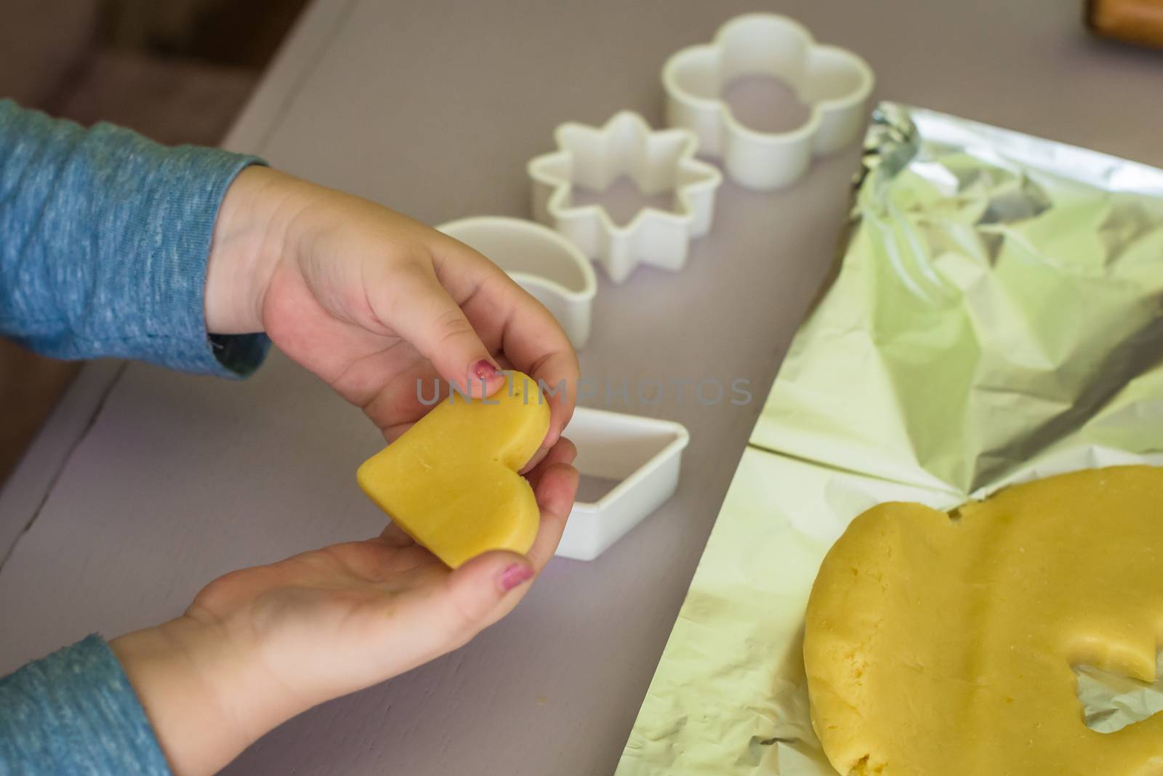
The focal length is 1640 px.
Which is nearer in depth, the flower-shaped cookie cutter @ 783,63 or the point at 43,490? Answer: point at 43,490
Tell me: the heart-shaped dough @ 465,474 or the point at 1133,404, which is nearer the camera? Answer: heart-shaped dough @ 465,474
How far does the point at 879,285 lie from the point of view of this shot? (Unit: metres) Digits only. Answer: 0.473
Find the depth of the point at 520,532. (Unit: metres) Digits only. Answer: 0.372
